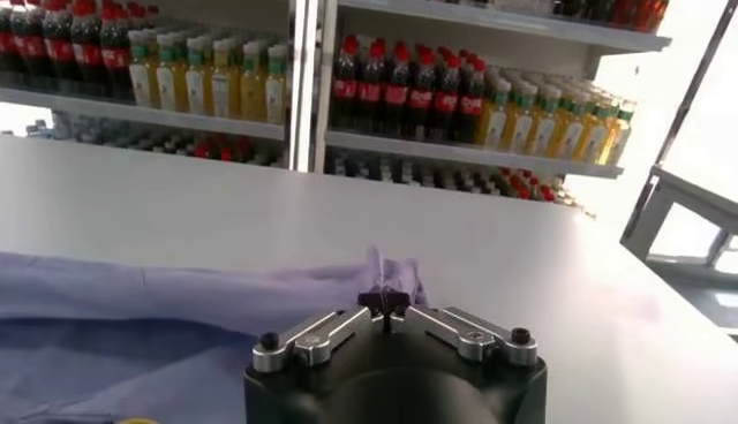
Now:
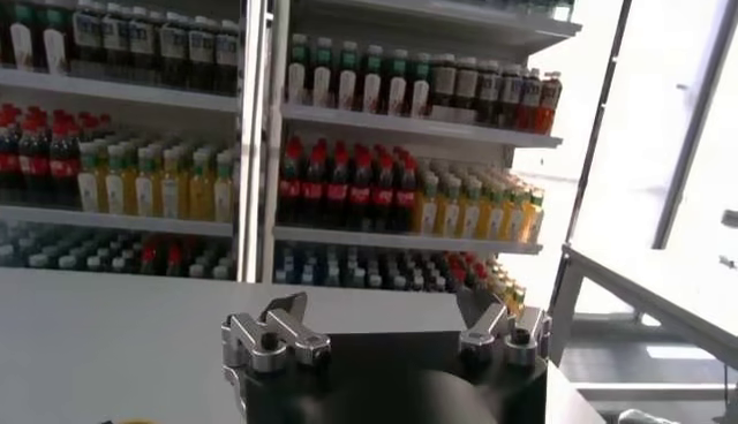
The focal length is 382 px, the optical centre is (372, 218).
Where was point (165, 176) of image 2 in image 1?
[215, 71]
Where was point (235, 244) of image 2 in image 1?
[286, 150]
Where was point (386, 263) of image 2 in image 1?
[443, 179]
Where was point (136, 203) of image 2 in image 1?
[187, 99]
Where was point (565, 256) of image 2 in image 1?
[652, 180]
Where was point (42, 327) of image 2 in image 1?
[94, 193]
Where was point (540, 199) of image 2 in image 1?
[629, 114]
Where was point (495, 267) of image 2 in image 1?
[561, 193]
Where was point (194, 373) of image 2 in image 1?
[247, 248]
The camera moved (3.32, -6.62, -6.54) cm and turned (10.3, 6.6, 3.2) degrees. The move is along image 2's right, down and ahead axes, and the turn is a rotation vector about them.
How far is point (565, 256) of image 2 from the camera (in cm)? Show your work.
Match in image 1: (652, 180)
Lens distortion: small
Corrected for the turn = (652, 180) rotated by (-10.3, -6.6, -3.2) degrees = (588, 236)
Parallax in x = 588 - 565 = 23 px
Pixels from centre = 588 - 372 = 216 px
Depth = (focal length * move right - pixels from centre * move ahead) / parallax = (382 * 3.32 - 216 * (-6.54)) / 23 = (1268.24 - (-1412.64)) / 23 = 2680.88 / 23 = 116.6 cm
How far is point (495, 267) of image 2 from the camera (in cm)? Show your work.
Match in image 1: (561, 193)
Lens distortion: small
Corrected for the turn = (561, 193) rotated by (-10.3, -6.6, -3.2) degrees = (510, 253)
Parallax in x = 510 - 495 = 15 px
Pixels from centre = 510 - 372 = 138 px
Depth = (focal length * move right - pixels from centre * move ahead) / parallax = (382 * 3.32 - 138 * (-6.54)) / 15 = (1268.24 - (-902.52)) / 15 = 2170.76 / 15 = 144.7 cm
